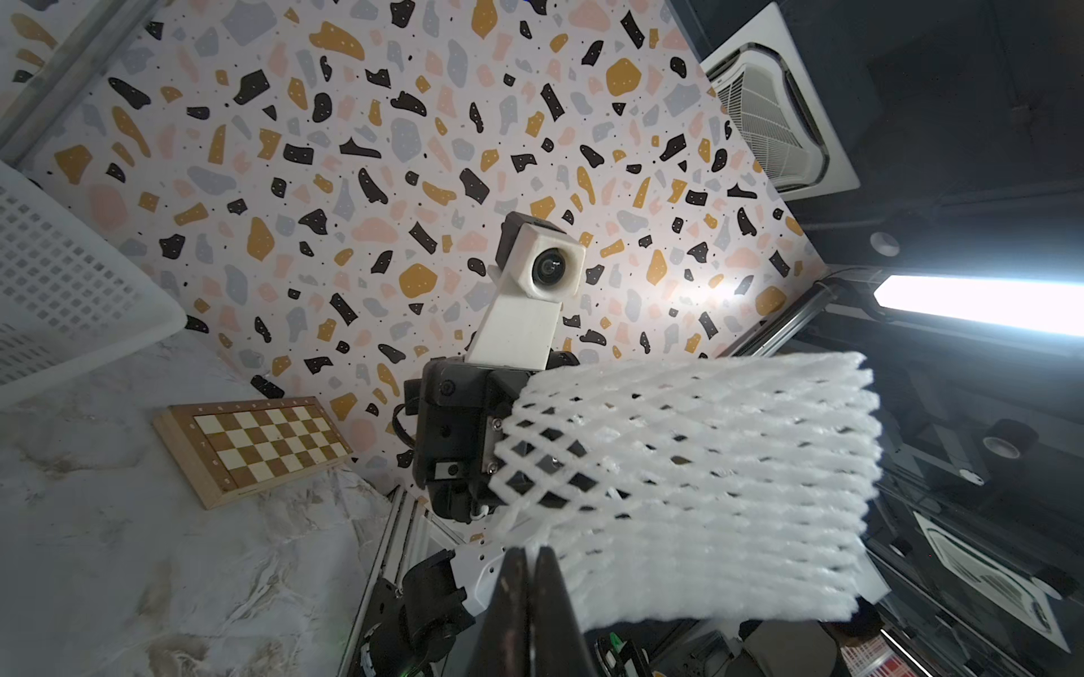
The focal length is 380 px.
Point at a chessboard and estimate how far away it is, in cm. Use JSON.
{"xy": [243, 447], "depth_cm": 47.9}
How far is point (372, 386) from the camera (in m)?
0.70
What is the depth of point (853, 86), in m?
1.79
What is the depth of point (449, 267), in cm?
68.1
